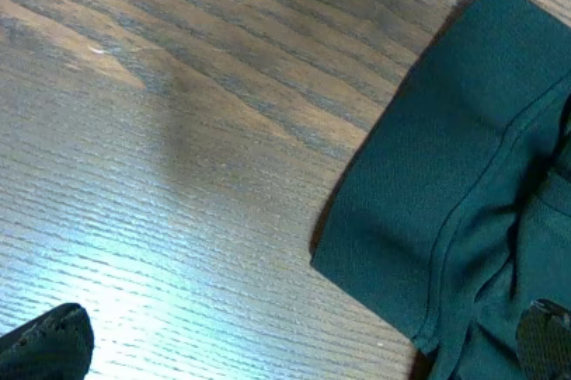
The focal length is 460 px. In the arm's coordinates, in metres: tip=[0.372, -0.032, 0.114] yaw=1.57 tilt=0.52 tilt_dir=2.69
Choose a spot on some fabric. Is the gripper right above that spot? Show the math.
Fabric: at (514, 204)
Where the gripper would land: (240, 237)
Gap right in the picture ≈ 0.147 m
Gap up in the picture ≈ 0.014 m
Picture right, in the arm's axes = (cos(yaw), sin(yaw)) = (cos(1.57), sin(1.57)) = (0.001, 1.000)
Picture up, in the arm's axes = (-sin(yaw), cos(yaw)) = (-1.000, 0.001)
Move = gap right × picture right + gap up × picture up = 0.147 × (0.001, 1.000) + 0.014 × (-1.000, 0.001) = (-0.014, 0.147) m
Target = tip + move = (0.372, -0.032) + (-0.014, 0.147) = (0.358, 0.115) m
Length of the move = √((-0.014)² + 0.147²) = 0.148 m
Lined up (within 0.02 m)? 0.148 ≥ 0.02, so no
